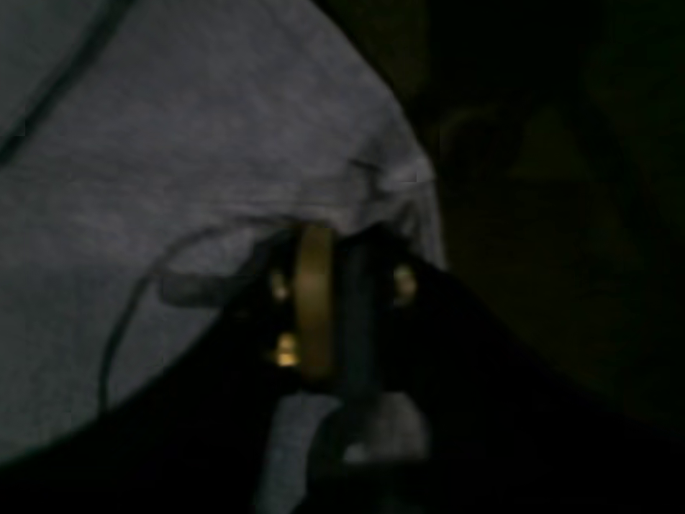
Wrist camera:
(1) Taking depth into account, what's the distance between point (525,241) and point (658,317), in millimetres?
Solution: The vector from point (525,241) to point (658,317) has a length of 42 mm.
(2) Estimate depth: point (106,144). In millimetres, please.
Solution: Looking through the camera, point (106,144) is about 112 mm away.
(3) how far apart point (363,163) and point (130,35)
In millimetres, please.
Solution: distance from point (363,163) to point (130,35) is roughly 76 mm
